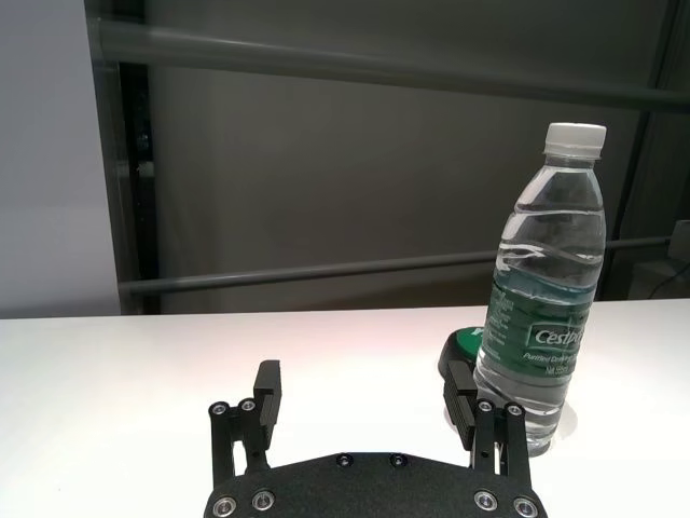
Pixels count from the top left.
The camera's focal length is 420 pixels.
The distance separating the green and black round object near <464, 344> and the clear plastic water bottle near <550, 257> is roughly 0.149 m.
